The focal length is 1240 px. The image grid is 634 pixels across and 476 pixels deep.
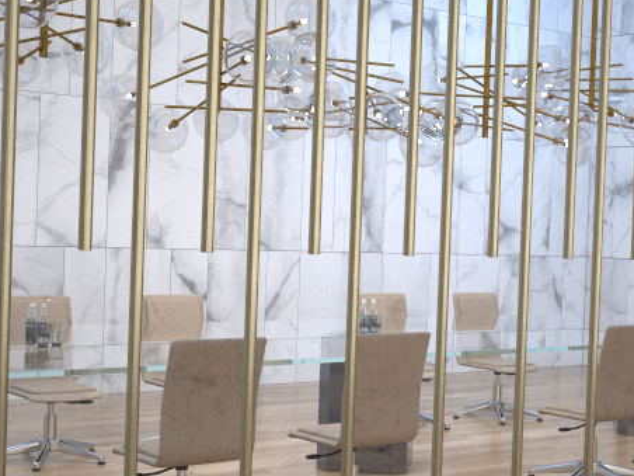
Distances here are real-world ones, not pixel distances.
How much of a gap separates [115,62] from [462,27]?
4.00 meters

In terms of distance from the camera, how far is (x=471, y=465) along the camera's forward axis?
26.1 feet

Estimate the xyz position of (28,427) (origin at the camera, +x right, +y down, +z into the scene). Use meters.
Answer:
(-2.04, 1.34, 8.95)

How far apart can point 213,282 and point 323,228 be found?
1.30 metres

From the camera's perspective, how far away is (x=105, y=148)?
10631mm

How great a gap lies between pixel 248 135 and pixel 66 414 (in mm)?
3041

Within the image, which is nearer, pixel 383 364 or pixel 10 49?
pixel 10 49

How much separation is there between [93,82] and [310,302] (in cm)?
982

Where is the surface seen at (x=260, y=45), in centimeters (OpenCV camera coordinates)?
(-10, -36, 233)

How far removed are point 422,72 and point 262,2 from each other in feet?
21.9

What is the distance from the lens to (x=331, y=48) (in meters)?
7.18

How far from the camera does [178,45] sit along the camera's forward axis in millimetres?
11002

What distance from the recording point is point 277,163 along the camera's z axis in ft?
38.2

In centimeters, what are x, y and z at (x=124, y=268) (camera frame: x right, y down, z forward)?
(-165, 26, 1076)

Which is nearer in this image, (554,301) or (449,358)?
(449,358)

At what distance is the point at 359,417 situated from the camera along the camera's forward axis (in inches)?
242

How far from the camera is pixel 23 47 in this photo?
7.05 meters

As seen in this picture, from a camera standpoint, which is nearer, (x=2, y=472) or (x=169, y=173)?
(x=2, y=472)

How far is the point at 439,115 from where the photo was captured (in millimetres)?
7505

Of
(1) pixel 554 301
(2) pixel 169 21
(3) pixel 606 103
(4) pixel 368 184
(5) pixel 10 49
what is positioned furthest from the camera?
(1) pixel 554 301

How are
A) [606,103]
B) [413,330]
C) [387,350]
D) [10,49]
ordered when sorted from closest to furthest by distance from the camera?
[10,49]
[606,103]
[387,350]
[413,330]

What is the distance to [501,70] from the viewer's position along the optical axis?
8.84 feet

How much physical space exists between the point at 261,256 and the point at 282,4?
7.68 feet
